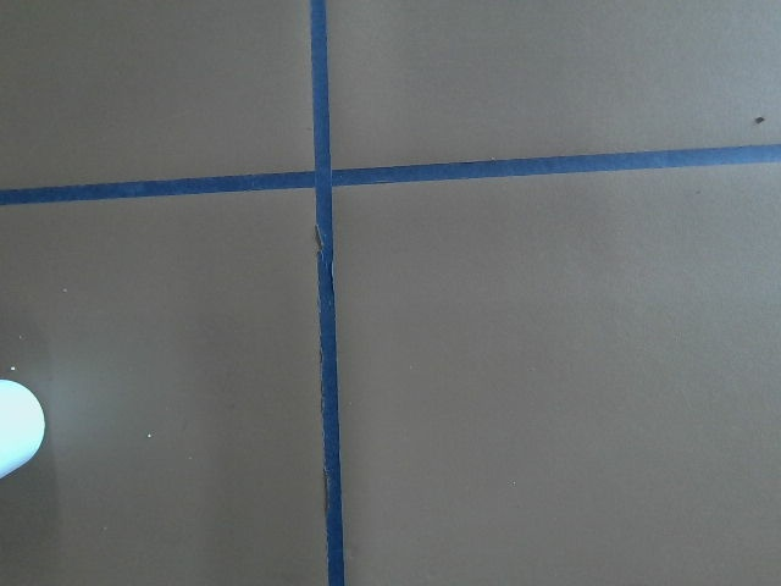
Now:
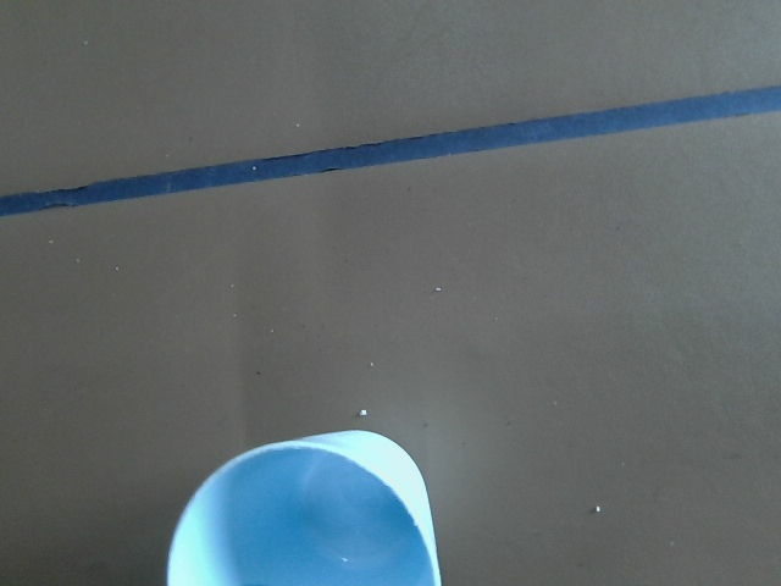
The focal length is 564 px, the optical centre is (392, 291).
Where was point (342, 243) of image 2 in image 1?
[6, 255]
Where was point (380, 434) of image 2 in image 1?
[21, 383]
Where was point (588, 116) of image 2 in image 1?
[166, 182]
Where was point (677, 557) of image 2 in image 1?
[196, 467]
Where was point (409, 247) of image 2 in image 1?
[48, 261]
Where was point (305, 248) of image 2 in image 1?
out of view
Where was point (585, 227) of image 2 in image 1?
[158, 256]
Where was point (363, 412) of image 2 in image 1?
[12, 368]
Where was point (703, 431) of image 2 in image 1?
[218, 390]
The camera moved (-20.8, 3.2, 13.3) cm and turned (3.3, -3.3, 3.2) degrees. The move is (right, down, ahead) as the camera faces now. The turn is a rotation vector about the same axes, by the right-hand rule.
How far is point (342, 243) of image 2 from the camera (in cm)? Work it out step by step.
Match in image 1: (6, 255)
Lens distortion: small
Corrected for the turn = (6, 255) rotated by (-3.3, 3.3, -3.2) degrees = (52, 308)
Disparity in x = 52 - 342 = -290 px
Pixels from centre = 52 - 392 = -340 px
Depth = (focal length * move right - pixels from centre * move ahead) / disparity = (564 * (-20.8) - (-340) * 13.3) / (-290) = (-11731.2 - (-4522)) / (-290) = -7209.2 / (-290) = 24.9 cm
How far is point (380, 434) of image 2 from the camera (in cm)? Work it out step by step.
Match in image 1: (21, 383)
Lens distortion: small
Corrected for the turn = (21, 383) rotated by (-3.3, 3.3, -3.2) degrees = (68, 432)
Disparity in x = 68 - 380 = -312 px
Pixels from centre = 68 - 392 = -324 px
Depth = (focal length * move right - pixels from centre * move ahead) / disparity = (564 * (-20.8) - (-324) * 13.3) / (-312) = (-11731.2 - (-4309.2)) / (-312) = -7422 / (-312) = 23.8 cm
